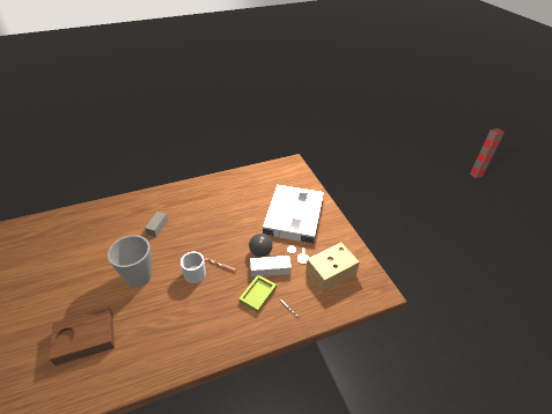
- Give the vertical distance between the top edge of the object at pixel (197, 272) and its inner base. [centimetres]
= 4.7
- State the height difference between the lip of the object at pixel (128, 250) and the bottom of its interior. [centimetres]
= 9.2
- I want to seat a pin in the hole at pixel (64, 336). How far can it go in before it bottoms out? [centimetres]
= 0.9
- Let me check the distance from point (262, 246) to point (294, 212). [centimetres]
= 15.5
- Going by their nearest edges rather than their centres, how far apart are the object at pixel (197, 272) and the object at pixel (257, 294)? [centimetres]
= 10.3
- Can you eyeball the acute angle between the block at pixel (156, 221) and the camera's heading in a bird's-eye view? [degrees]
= 16
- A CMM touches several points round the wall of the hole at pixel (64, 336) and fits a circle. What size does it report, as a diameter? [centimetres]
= 3.6
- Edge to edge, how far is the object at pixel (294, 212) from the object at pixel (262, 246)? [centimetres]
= 3.0
